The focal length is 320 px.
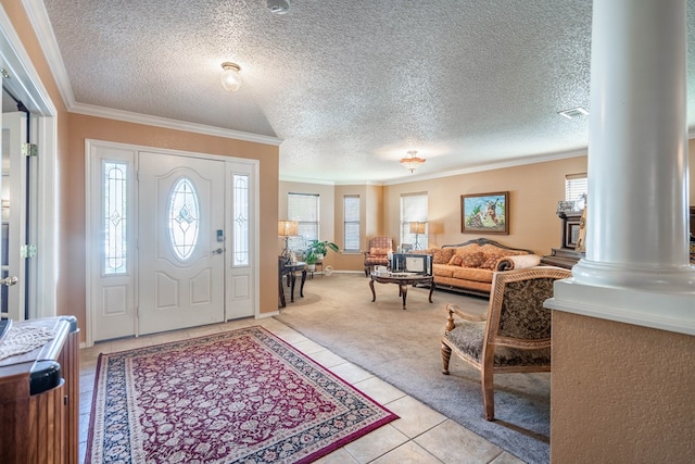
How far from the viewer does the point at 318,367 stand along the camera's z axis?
2.86 meters

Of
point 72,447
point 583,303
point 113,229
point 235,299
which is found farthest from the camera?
point 235,299

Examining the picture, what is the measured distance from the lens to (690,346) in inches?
37.3

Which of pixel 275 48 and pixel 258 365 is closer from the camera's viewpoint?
pixel 275 48

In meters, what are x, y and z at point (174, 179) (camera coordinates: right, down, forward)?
(-2.06, -0.62, 3.81)

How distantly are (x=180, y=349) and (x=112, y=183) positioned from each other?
1.96 meters

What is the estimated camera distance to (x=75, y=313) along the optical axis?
3305 mm

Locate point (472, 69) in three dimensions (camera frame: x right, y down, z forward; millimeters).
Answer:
(980, -1273, 2504)

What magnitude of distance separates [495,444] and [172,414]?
6.76 feet

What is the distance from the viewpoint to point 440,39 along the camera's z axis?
210 cm

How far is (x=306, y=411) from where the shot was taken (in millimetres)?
2193

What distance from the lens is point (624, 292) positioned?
1.05 meters

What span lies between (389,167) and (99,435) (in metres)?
5.93

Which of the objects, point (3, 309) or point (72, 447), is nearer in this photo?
point (72, 447)

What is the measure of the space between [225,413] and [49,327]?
4.14ft

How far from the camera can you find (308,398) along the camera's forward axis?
2.36 m

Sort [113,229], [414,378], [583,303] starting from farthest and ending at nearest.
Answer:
[113,229] → [414,378] → [583,303]

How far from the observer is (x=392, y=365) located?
2.92 m

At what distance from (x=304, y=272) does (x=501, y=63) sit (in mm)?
4128

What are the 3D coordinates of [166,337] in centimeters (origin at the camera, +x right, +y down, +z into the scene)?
(-205, 120, 364)

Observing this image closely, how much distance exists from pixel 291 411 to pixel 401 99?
2.83 m

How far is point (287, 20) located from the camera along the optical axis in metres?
1.91
